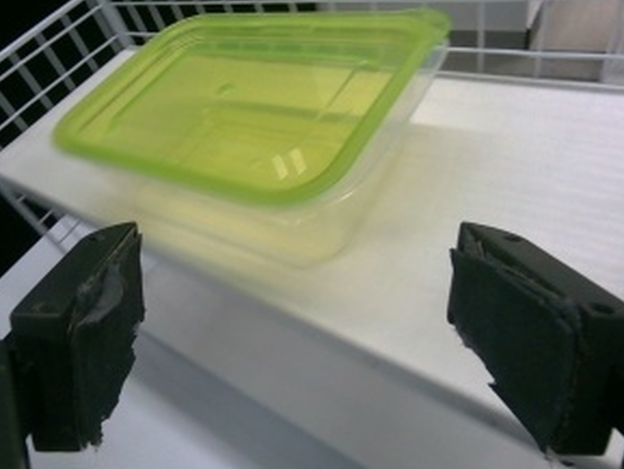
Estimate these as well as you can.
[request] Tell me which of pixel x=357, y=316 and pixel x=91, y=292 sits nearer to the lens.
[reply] pixel x=91, y=292
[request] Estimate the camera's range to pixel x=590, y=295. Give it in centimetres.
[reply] 7.4
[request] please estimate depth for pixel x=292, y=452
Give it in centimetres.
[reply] 33.6
